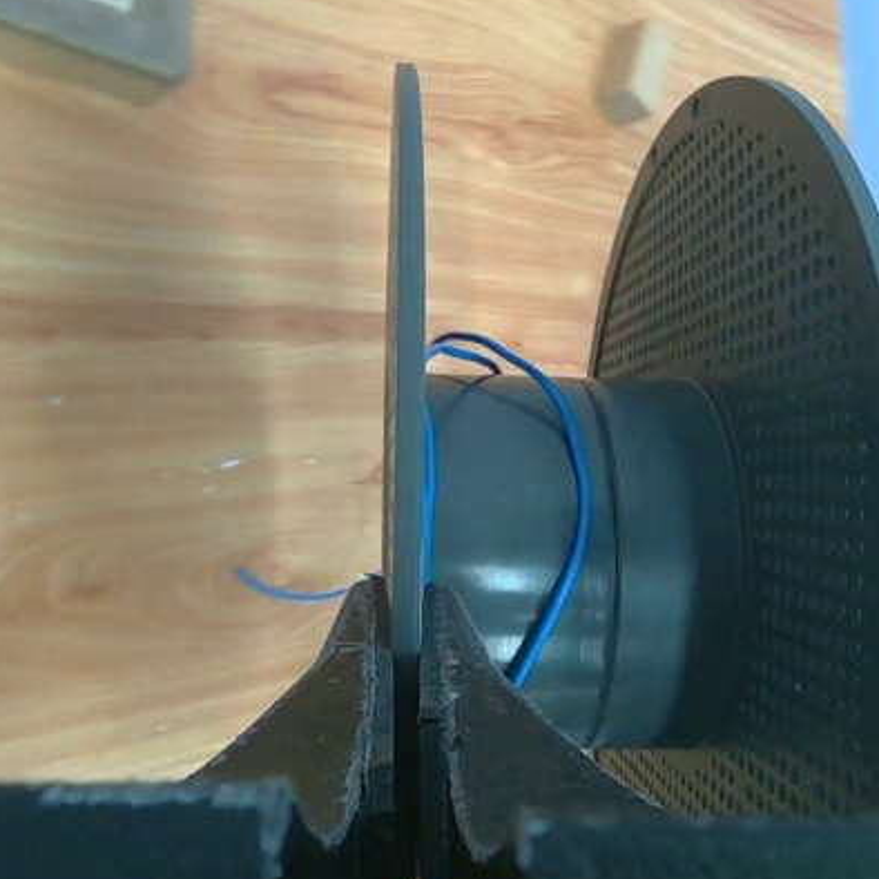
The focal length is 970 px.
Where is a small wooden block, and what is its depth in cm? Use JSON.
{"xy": [632, 83], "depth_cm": 51.3}
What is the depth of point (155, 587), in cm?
34.5
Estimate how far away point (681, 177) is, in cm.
20.0
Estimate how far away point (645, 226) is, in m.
0.218
